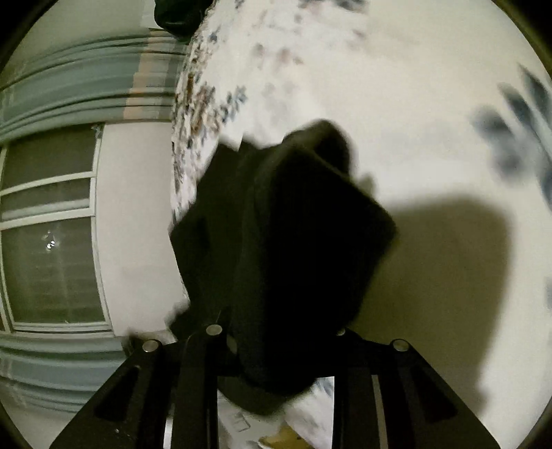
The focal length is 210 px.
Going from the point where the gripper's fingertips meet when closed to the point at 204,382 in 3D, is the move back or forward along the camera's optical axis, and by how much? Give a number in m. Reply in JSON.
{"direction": "back", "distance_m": 0.075}

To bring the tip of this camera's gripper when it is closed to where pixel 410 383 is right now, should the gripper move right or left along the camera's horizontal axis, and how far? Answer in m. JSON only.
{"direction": "right", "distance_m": 0.046}

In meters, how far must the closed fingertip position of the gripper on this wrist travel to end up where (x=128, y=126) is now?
1.287

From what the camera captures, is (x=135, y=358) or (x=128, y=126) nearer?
(x=135, y=358)

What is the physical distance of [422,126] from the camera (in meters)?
0.077

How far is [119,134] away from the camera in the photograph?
837 millimetres

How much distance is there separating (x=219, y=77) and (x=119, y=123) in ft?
3.247

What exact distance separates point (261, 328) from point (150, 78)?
1426 millimetres

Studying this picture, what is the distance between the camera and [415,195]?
0.294 feet

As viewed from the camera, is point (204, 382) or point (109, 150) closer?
point (204, 382)

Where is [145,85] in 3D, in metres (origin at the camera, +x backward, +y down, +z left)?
(-0.816, -0.865, 0.755)

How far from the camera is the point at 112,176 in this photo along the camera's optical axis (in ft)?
2.756

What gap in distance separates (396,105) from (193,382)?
155mm

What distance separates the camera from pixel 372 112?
0.329 ft

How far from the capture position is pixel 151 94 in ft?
2.788

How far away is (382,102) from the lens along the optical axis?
93mm

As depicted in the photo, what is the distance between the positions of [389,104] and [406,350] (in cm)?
12.4

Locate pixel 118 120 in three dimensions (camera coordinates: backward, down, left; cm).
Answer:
(-78.6, -62.7, 86.4)

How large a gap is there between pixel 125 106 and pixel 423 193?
4.341ft

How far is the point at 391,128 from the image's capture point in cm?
9.3

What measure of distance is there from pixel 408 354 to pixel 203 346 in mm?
83

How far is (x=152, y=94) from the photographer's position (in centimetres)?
85.1

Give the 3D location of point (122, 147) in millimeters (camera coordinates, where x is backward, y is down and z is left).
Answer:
(-859, -479, 837)

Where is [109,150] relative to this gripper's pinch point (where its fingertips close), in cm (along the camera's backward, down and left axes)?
(-68.5, -49.9, 90.4)
